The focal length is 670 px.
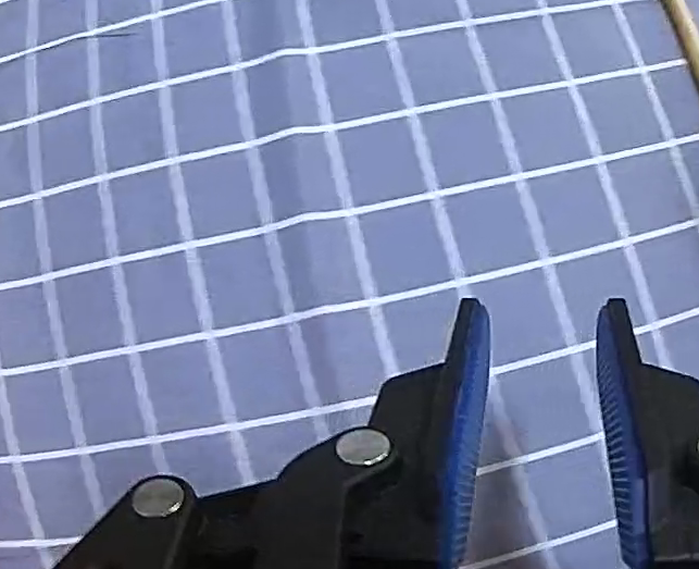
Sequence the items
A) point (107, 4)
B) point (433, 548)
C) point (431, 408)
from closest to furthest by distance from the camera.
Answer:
point (433, 548) < point (431, 408) < point (107, 4)

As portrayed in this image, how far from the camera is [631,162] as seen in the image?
197 millimetres

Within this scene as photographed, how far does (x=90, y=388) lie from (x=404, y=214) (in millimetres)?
115

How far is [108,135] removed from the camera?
0.698 ft

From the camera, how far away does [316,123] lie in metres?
0.207

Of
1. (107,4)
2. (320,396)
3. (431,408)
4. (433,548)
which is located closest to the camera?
(433,548)

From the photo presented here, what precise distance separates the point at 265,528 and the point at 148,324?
0.458 ft

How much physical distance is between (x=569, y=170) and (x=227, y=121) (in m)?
0.110

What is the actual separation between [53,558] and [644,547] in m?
0.195

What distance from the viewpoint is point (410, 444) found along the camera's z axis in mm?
90

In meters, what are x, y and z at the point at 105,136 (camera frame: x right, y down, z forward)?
(-0.084, -0.045, 0.213)

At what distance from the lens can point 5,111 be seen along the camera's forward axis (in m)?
0.218

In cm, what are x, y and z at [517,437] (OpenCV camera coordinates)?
(4.7, 4.6, 18.9)

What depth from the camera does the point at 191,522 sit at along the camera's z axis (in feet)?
0.254

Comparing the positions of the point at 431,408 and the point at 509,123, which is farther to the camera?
the point at 509,123

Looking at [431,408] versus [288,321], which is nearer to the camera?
[431,408]

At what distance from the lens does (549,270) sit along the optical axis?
19.5cm

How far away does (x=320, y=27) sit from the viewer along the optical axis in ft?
0.693

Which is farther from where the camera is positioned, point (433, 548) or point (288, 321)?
point (288, 321)

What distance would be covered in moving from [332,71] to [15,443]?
0.164 meters

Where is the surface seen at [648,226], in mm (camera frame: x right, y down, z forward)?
(93, -17, 194)

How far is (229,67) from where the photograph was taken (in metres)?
0.212

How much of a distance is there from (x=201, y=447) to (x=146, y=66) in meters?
0.124
